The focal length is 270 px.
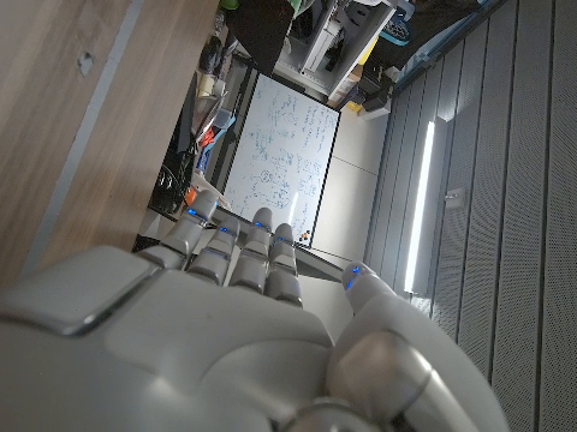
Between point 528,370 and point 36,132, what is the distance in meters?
1.647

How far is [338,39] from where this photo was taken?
88.76 inches

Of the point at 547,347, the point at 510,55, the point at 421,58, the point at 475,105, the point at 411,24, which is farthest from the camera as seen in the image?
the point at 421,58

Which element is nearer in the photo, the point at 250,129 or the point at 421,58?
the point at 250,129

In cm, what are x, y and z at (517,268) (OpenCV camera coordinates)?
(110.4, 23.3, 124.3)

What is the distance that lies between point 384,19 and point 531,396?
189.6 centimetres

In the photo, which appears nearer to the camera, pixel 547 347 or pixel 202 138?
pixel 202 138

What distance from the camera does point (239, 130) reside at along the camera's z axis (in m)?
2.061

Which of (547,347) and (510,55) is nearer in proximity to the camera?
(547,347)

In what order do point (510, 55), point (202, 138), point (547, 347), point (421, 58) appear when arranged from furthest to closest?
1. point (421, 58)
2. point (510, 55)
3. point (547, 347)
4. point (202, 138)

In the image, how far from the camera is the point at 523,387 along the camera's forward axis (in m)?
1.100

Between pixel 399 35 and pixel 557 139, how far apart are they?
134.5 centimetres

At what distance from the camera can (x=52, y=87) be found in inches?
6.95

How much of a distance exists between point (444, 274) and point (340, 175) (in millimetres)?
1237

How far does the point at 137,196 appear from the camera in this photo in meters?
0.400

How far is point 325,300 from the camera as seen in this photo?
8.154 feet

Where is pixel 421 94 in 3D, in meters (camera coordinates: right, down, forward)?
(1.171, -0.990, 2.331)

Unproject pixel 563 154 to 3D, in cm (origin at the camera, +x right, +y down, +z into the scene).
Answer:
(123.6, -25.7, 116.5)

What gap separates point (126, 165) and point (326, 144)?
2032 mm

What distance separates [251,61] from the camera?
2138mm

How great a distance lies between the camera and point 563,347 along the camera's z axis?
1008 millimetres

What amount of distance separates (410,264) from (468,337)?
20.34 inches

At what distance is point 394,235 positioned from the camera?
221.2 centimetres
